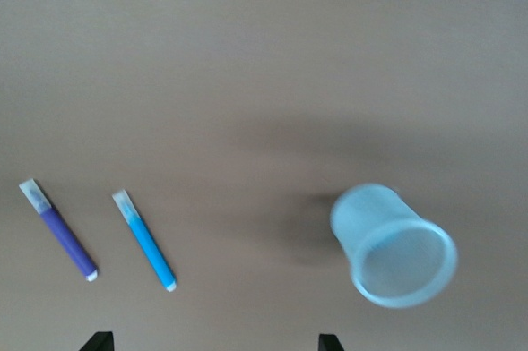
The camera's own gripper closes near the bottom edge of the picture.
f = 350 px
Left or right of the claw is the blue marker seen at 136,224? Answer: Confirmed: left.
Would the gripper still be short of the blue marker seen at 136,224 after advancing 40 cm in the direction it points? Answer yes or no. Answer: no
